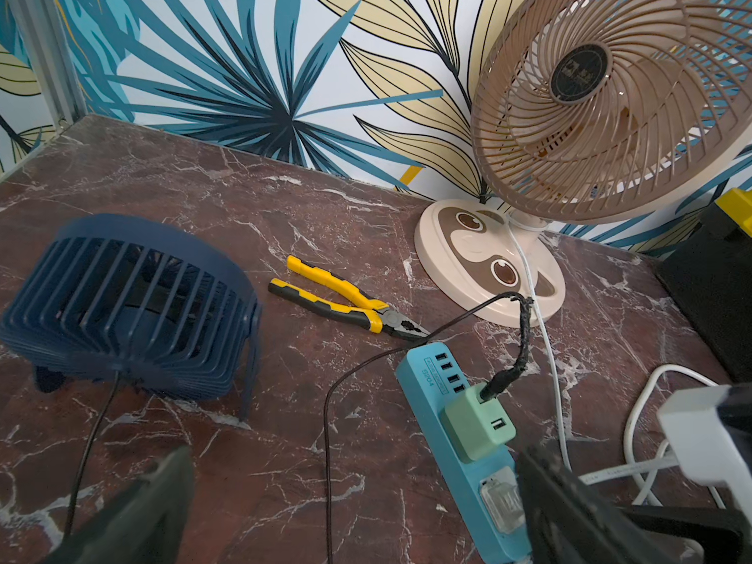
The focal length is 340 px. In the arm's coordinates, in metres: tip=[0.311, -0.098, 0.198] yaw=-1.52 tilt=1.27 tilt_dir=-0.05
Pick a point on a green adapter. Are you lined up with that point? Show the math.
Green adapter: pixel (476, 423)
Spot straight below the gripper: (269, 556)
Error right in the picture ≈ 0.131 m
Error up in the picture ≈ 0.067 m
Picture right, in the arm's axes = (cos(yaw), sin(yaw)) = (cos(-1.52), sin(-1.52)) = (0.051, -0.999)
Picture up, in the arm's axes = (-sin(yaw), cos(yaw)) = (0.999, 0.051)
Move = error right × picture right + error up × picture up = 0.131 × (0.051, -0.999) + 0.067 × (0.999, 0.051) = (0.074, -0.127) m
New position = tip + move = (0.311, -0.098) + (0.074, -0.127) = (0.385, -0.225) m
Distance to move = √(0.074² + (-0.127)²) = 0.147 m
Lined up (within 0.02 m)? 0.147 ≥ 0.02, so no
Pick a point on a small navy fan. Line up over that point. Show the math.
Small navy fan: pixel (132, 300)
Spot straight below the gripper: (269, 556)
Error right in the picture ≈ -0.101 m
Error up in the picture ≈ 0.082 m
Picture right, in the arm's axes = (cos(yaw), sin(yaw)) = (cos(-1.52), sin(-1.52)) = (0.051, -0.999)
Picture up, in the arm's axes = (-sin(yaw), cos(yaw)) = (0.999, 0.051)
Move = error right × picture right + error up × picture up = -0.101 × (0.051, -0.999) + 0.082 × (0.999, 0.051) = (0.077, 0.105) m
New position = tip + move = (0.311, -0.098) + (0.077, 0.105) = (0.388, 0.007) m
Distance to move = √(0.077² + 0.105²) = 0.130 m
Lined up to begin with (within 0.02 m)? 0.130 ≥ 0.02, so no
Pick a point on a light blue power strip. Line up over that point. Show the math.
Light blue power strip: pixel (423, 377)
Spot straight below the gripper: (269, 556)
Error right in the picture ≈ 0.113 m
Error up in the picture ≈ 0.118 m
Picture right, in the arm's axes = (cos(yaw), sin(yaw)) = (cos(-1.52), sin(-1.52)) = (0.051, -0.999)
Picture up, in the arm's axes = (-sin(yaw), cos(yaw)) = (0.999, 0.051)
Move = error right × picture right + error up × picture up = 0.113 × (0.051, -0.999) + 0.118 × (0.999, 0.051) = (0.124, -0.107) m
New position = tip + move = (0.311, -0.098) + (0.124, -0.107) = (0.435, -0.205) m
Distance to move = √(0.124² + (-0.107)²) = 0.164 m
Lined up to begin with (within 0.02 m)? 0.164 ≥ 0.02, so no
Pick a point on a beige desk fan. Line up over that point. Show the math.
Beige desk fan: pixel (636, 66)
Spot straight below the gripper: (269, 556)
Error right in the picture ≈ 0.218 m
Error up in the picture ≈ 0.270 m
Picture right, in the arm's axes = (cos(yaw), sin(yaw)) = (cos(-1.52), sin(-1.52)) = (0.051, -0.999)
Picture up, in the arm's axes = (-sin(yaw), cos(yaw)) = (0.999, 0.051)
Move = error right × picture right + error up × picture up = 0.218 × (0.051, -0.999) + 0.270 × (0.999, 0.051) = (0.281, -0.204) m
New position = tip + move = (0.311, -0.098) + (0.281, -0.204) = (0.592, -0.302) m
Distance to move = √(0.281² + (-0.204)²) = 0.347 m
Lined up to begin with (within 0.02 m)? 0.347 ≥ 0.02, so no
